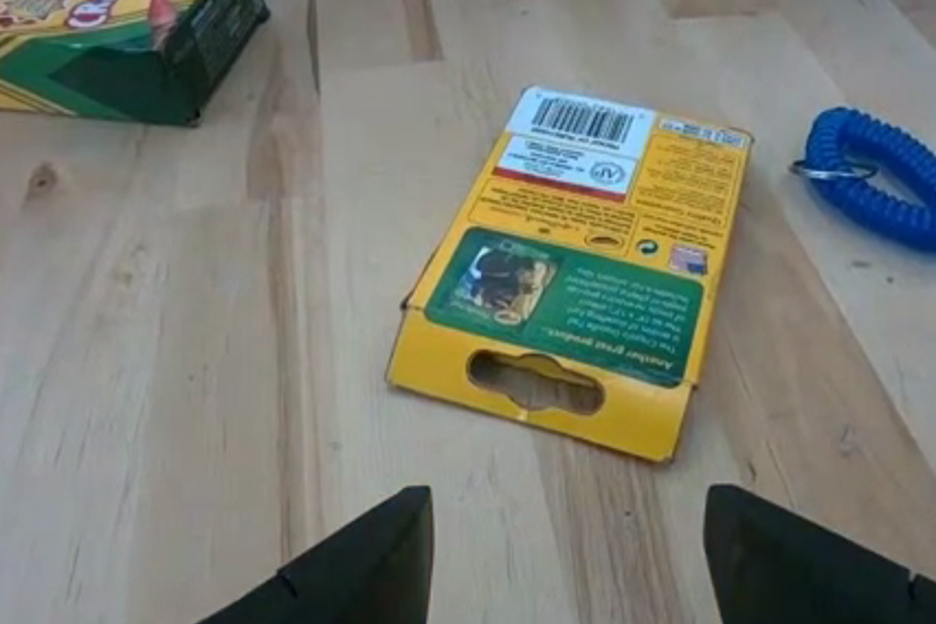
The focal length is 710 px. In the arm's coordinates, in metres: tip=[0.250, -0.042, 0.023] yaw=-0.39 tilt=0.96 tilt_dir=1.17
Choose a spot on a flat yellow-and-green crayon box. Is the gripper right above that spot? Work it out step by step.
Flat yellow-and-green crayon box: at (574, 282)
Going straight down, the gripper lands at: (559, 591)
Offset right in the picture ~ 0.005 m
Offset up in the picture ~ 0.074 m
Picture right, in the arm's axes = (cos(yaw), sin(yaw)) = (cos(-0.39), sin(-0.39)) = (0.925, -0.380)
Picture up, in the arm's axes = (-sin(yaw), cos(yaw)) = (0.380, 0.925)
Move = offset right * picture right + offset up * picture up = 0.005 * (0.925, -0.380) + 0.074 * (0.380, 0.925) = (0.033, 0.067) m
Goal = tip + move = (0.250, -0.042) + (0.033, 0.067) = (0.283, 0.025) m
Distance to move = sqrt(0.033**2 + 0.067**2) = 0.075 m
Lined up (within 0.02 m)? 0.075 >= 0.02, so no
